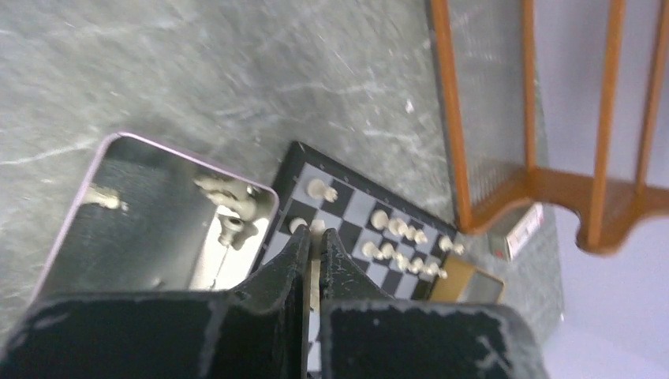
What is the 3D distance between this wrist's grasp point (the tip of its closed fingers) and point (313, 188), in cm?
15.6

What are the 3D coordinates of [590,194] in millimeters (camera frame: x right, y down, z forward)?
(316, 4, 415)

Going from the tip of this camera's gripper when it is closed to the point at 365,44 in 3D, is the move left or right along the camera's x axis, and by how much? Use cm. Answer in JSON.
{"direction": "right", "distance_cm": 3.7}

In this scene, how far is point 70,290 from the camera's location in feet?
0.745

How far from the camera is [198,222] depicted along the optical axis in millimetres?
265

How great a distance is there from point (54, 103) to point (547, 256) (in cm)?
83.1

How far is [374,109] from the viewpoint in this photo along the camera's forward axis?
0.349 m

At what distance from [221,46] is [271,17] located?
4.9 cm

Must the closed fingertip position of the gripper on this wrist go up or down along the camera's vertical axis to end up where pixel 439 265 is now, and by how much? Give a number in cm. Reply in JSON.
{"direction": "down", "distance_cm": 8.2}

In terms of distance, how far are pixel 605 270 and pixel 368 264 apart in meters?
0.619

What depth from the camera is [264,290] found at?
0.080 meters

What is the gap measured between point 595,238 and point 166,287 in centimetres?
42.6

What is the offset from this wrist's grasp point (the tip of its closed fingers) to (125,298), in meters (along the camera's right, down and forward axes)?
(-0.015, -0.006, -0.115)

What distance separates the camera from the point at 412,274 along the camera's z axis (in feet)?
1.390

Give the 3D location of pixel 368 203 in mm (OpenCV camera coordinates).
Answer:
(36, 12, 350)

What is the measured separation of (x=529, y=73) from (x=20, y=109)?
0.540 m

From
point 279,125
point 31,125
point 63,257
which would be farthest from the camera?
point 279,125

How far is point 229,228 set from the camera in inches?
10.79

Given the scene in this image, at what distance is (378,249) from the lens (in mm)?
373

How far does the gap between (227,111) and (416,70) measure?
0.216 metres

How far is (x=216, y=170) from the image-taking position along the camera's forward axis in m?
0.252

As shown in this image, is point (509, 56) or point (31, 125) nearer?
point (31, 125)

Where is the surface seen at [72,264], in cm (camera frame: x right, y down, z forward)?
(-17.4, 4.8, 22.4)

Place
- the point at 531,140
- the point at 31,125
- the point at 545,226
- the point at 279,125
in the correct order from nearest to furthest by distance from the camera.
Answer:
the point at 31,125, the point at 279,125, the point at 531,140, the point at 545,226

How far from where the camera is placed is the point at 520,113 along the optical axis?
501 millimetres

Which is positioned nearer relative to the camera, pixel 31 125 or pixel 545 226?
pixel 31 125
